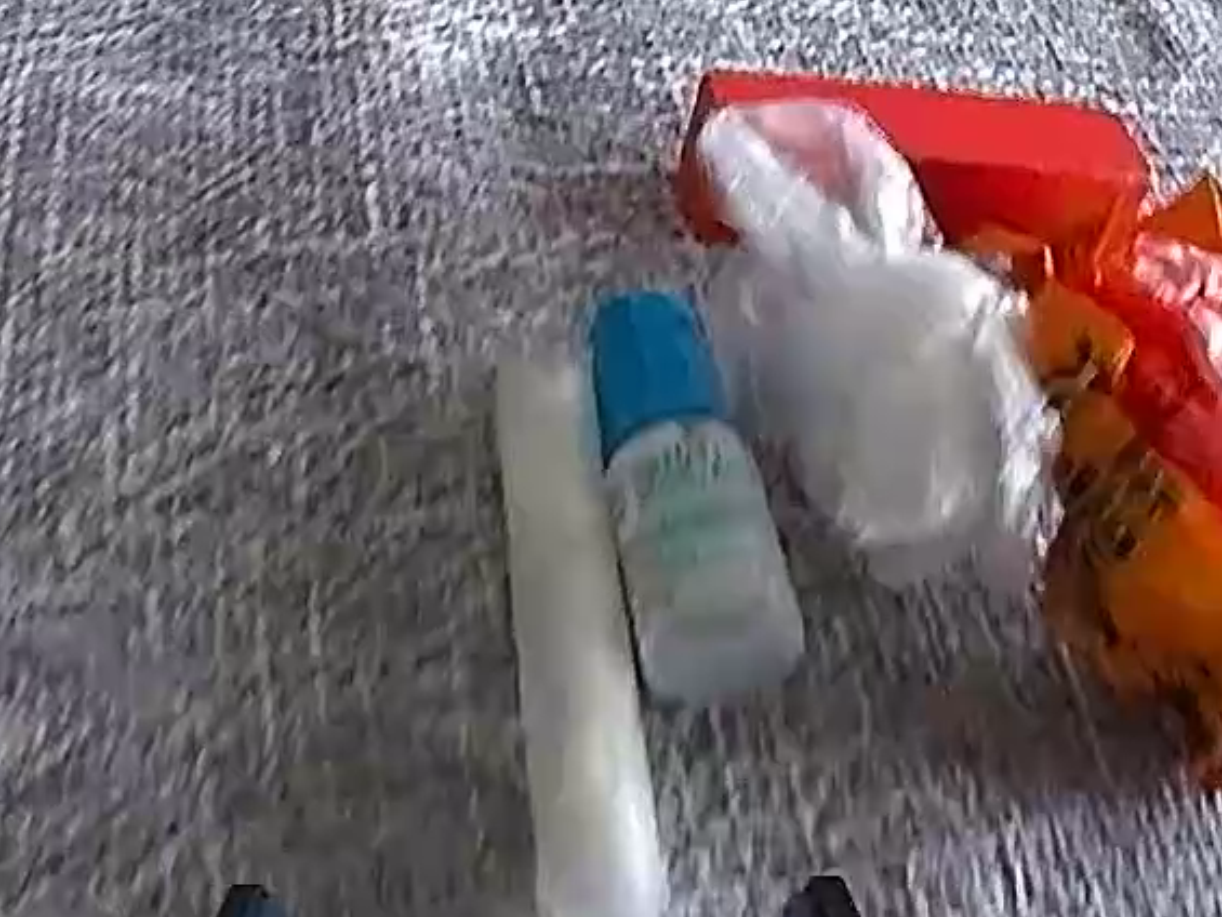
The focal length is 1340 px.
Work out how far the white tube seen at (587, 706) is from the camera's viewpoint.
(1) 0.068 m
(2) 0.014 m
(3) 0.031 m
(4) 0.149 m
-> (4)
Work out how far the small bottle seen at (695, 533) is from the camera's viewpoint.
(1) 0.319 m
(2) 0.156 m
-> (2)
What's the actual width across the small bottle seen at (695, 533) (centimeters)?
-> 1.9 cm
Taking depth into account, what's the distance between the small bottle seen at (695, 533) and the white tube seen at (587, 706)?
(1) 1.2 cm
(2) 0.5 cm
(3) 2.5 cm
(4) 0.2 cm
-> (3)
